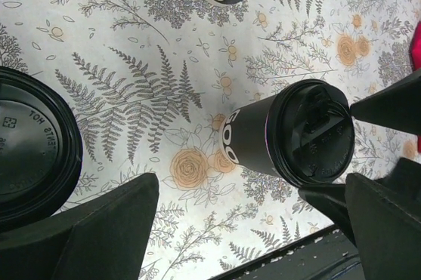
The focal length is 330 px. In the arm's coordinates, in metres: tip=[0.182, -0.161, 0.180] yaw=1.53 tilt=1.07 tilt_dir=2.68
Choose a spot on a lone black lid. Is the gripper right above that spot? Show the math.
Lone black lid: at (0, 146)
Spot straight below the gripper: (138, 164)
Offset right in the picture: about -0.097 m
Offset up in the picture: about 0.013 m
Picture right, in the arm's axes = (cos(yaw), sin(yaw)) = (cos(1.53), sin(1.53)) = (0.041, 0.999)
Picture up, in the arm's axes = (-sin(yaw), cos(yaw)) = (-0.999, 0.041)
Move = offset right * picture right + offset up * picture up = -0.097 * (0.041, 0.999) + 0.013 * (-0.999, 0.041) = (-0.017, -0.096) m
New position = tip + move = (0.182, -0.161) + (-0.017, -0.096) = (0.165, -0.257) m
Distance to move = sqrt((-0.017)^2 + (-0.096)^2) = 0.097 m
Lined up (within 0.02 m)? 0.097 >= 0.02, so no
